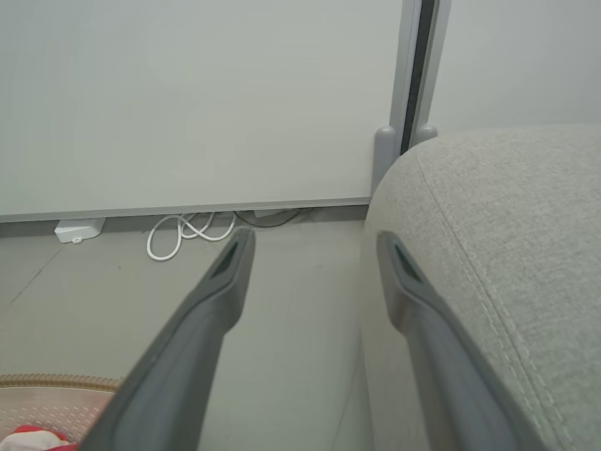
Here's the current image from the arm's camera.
**Find the depth of the spot at x=239, y=43.
A: 49.8 cm B: 12.8 cm C: 6.5 cm D: 25.3 cm**
A

**What distance is the spot at x=276, y=241 from the camera at?
A: 71.0 cm B: 154.4 cm**
A

**Which one is farther, camera-wise: the spot at x=238, y=149 or the spot at x=167, y=80?
A: the spot at x=238, y=149 B: the spot at x=167, y=80**
A

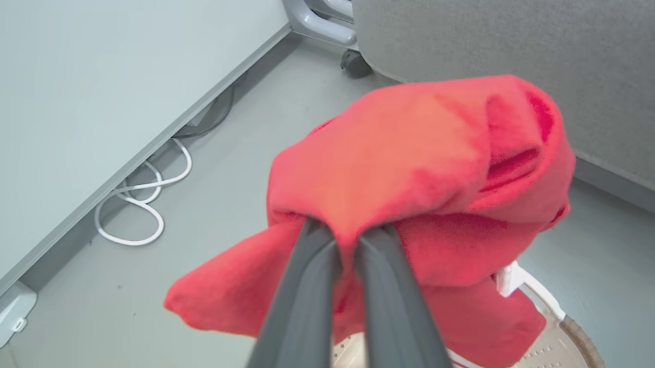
**Find the depth of the spot at x=289, y=3.
A: 14.1 cm B: 30.3 cm C: 64.8 cm**
C

**What distance is the spot at x=140, y=302 from the camera at?
A: 30.1 cm B: 53.5 cm**
B

**Which one is farther, camera-wise: the spot at x=26, y=300 or the spot at x=459, y=41?
A: the spot at x=26, y=300 B: the spot at x=459, y=41**
A

